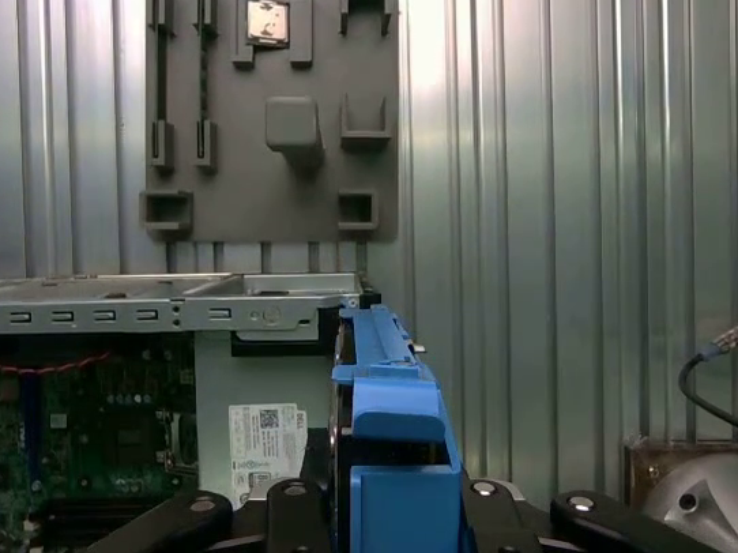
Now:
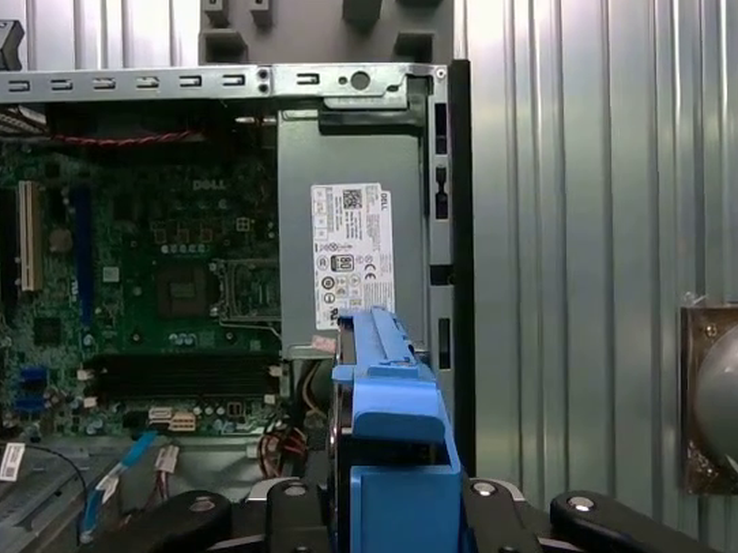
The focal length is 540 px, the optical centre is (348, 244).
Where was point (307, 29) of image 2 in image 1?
[251, 176]
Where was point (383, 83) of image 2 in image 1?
[294, 317]
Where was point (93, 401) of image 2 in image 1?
[39, 551]
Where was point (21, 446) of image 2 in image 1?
out of view
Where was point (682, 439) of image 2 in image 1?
out of view
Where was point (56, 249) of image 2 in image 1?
[4, 398]
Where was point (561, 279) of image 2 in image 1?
[505, 420]
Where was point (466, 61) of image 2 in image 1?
[376, 295]
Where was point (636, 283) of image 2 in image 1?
[580, 423]
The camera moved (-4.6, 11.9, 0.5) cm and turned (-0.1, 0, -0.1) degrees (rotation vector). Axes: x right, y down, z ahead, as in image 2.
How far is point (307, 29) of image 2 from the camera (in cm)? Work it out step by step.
Same point in image 1: (251, 176)
Lens distortion: small
Corrected for the turn = (251, 176) rotated by (0.1, 0, 0.1) degrees = (251, 175)
Parallax in y = 175 - 29 = 146 px
Pixels from centre = 175 - 244 = -69 px
Depth = (focal length * move down - pixels from centre * move ahead) / parallax = (540 * 11.9 - (-69) * 0.5) / 146 = (6426 - (-34.5)) / 146 = 6460.5 / 146 = 44.2 cm
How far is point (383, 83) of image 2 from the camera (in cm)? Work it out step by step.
Same point in image 1: (294, 317)
Lens distortion: small
Corrected for the turn = (294, 317) rotated by (0.1, 0, 0.1) degrees = (294, 316)
Parallax in y = 316 - 83 = 233 px
Pixels from centre = 316 - 244 = 72 px
Depth = (focal length * move down - pixels from centre * move ahead) / parallax = (540 * 11.9 - 72 * 0.5) / 233 = (6426 - 36) / 233 = 6390 / 233 = 27.4 cm
